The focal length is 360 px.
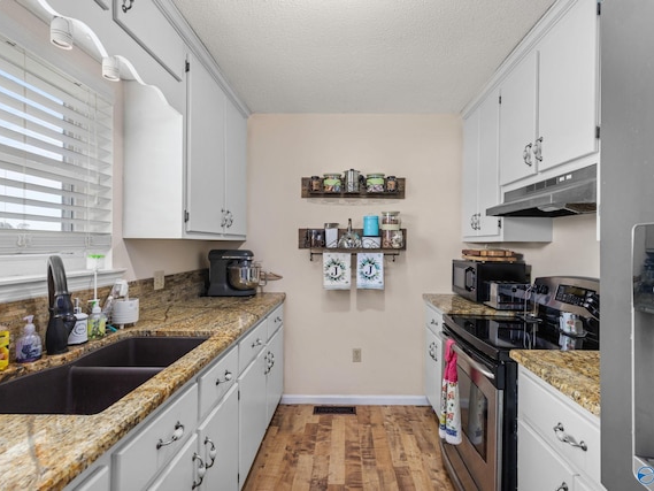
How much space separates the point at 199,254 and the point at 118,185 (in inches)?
40.1

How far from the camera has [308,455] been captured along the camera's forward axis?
7.25 ft

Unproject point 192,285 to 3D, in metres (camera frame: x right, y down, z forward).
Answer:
(-0.96, 0.29, 2.60)

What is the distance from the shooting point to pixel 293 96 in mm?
2619

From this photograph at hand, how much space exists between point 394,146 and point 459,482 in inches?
91.7

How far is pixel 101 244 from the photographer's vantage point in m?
1.75

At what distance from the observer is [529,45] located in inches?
70.8

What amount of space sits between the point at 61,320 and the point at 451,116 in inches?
113

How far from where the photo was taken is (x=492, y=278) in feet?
7.83

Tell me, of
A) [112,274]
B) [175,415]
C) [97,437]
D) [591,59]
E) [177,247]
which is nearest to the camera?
[97,437]

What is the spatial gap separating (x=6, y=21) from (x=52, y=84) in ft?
0.86

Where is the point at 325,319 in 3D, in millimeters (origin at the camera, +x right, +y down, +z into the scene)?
(-5, 609, 2957)

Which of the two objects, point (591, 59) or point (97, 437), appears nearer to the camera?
point (97, 437)

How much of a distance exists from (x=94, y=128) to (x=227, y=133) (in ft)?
2.83

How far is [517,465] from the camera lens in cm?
132

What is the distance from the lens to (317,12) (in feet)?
5.46

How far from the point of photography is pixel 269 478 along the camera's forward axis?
201 centimetres

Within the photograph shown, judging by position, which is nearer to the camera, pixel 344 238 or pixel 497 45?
pixel 497 45

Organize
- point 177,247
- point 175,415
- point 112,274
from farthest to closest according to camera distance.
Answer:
1. point 177,247
2. point 112,274
3. point 175,415

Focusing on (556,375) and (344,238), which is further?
(344,238)

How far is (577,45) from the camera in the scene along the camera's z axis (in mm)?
1430

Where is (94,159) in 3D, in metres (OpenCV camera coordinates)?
(-1.09, -0.41, 1.72)

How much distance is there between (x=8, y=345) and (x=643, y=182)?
5.49 feet
